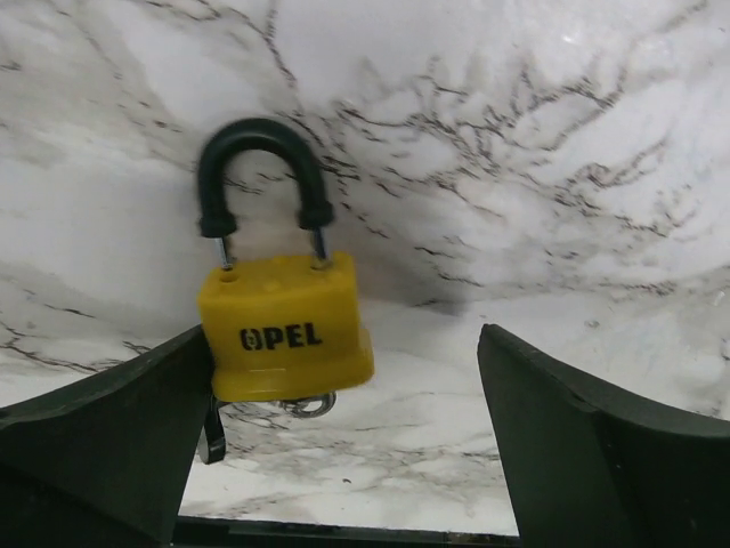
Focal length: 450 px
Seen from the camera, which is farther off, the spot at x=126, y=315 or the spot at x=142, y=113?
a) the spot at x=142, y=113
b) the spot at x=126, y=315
b) the spot at x=126, y=315

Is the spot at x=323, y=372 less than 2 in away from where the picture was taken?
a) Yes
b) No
b) No

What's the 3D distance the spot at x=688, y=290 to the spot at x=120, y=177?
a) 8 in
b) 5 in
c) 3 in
a) 8 in

